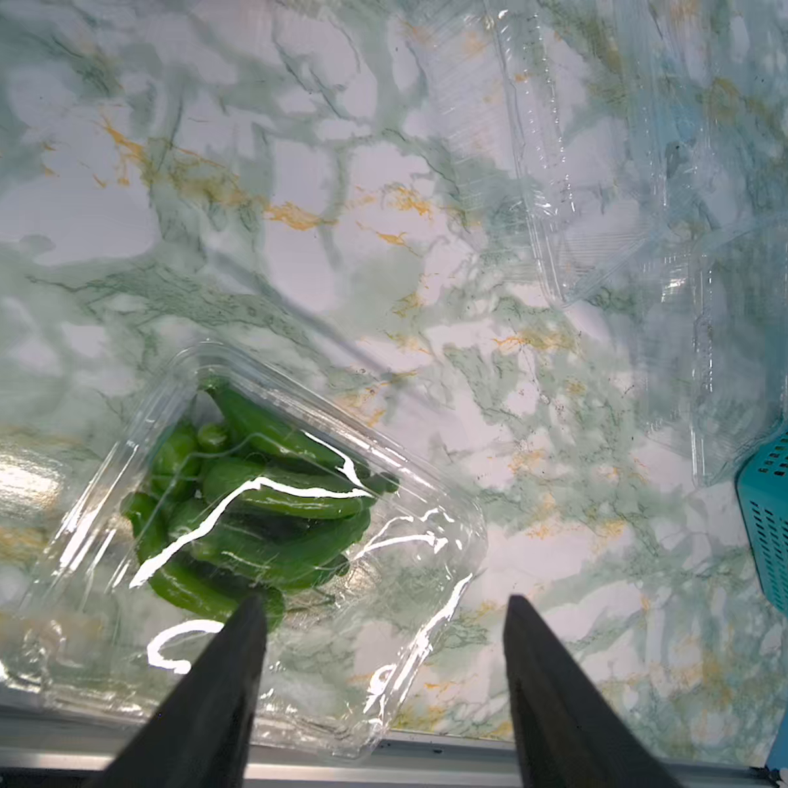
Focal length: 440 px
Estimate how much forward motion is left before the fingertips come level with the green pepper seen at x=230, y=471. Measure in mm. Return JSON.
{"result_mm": 95}

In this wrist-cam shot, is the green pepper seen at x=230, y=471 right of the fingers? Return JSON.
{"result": false}

